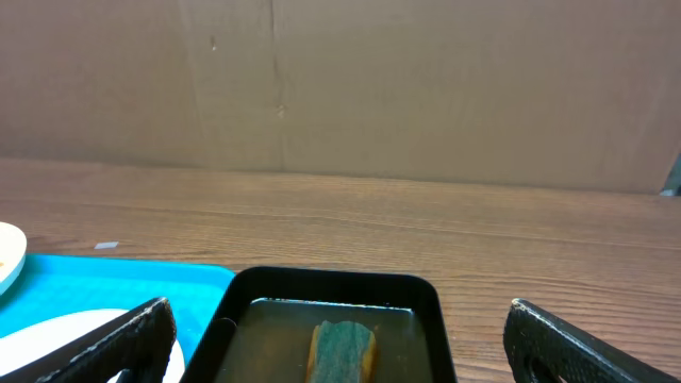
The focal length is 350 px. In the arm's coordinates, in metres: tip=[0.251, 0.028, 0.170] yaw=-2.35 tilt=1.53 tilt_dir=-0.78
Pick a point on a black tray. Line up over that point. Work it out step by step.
Black tray: at (280, 299)
Where the gripper would land: below the picture
Offset right in the picture ≈ -0.058 m
Offset up in the picture ≈ 0.186 m
Picture right, in the arm's axes = (cos(yaw), sin(yaw)) = (cos(-2.35), sin(-2.35)) = (-0.703, -0.711)
Picture up, in the arm's axes = (-sin(yaw), cos(yaw)) = (0.711, -0.703)
Move = offset right × picture right + offset up × picture up = -0.058 × (-0.703, -0.711) + 0.186 × (0.711, -0.703) = (0.173, -0.090) m
Target = tip + move = (0.251, 0.028) + (0.173, -0.090) = (0.424, -0.062) m
Length of the move = √(0.173² + (-0.090)²) = 0.195 m
Lined up to begin with (within 0.02 m)? 0.195 ≥ 0.02, so no
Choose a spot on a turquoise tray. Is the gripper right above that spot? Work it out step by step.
Turquoise tray: at (65, 285)
Where the gripper would land: below the picture
Offset right in the picture ≈ -0.287 m
Offset up in the picture ≈ 0.204 m
Picture right, in the arm's axes = (cos(yaw), sin(yaw)) = (cos(-2.35), sin(-2.35)) = (-0.703, -0.711)
Picture up, in the arm's axes = (-sin(yaw), cos(yaw)) = (0.711, -0.703)
Move = offset right × picture right + offset up × picture up = -0.287 × (-0.703, -0.711) + 0.204 × (0.711, -0.703) = (0.347, 0.061) m
Target = tip + move = (0.251, 0.028) + (0.347, 0.061) = (0.598, 0.089) m
Length of the move = √(0.347² + 0.061²) = 0.352 m
Lined up (within 0.02 m)? 0.352 ≥ 0.02, so no
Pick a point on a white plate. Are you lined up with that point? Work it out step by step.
White plate: at (27, 345)
Where the gripper would land: below the picture
Offset right in the picture ≈ -0.256 m
Offset up in the picture ≈ 0.123 m
Picture right, in the arm's axes = (cos(yaw), sin(yaw)) = (cos(-2.35), sin(-2.35)) = (-0.703, -0.711)
Picture up, in the arm's axes = (-sin(yaw), cos(yaw)) = (0.711, -0.703)
Move = offset right × picture right + offset up × picture up = -0.256 × (-0.703, -0.711) + 0.123 × (0.711, -0.703) = (0.267, 0.096) m
Target = tip + move = (0.251, 0.028) + (0.267, 0.096) = (0.518, 0.124) m
Length of the move = √(0.267² + 0.096²) = 0.284 m
Lined up (within 0.02 m)? 0.284 ≥ 0.02, so no
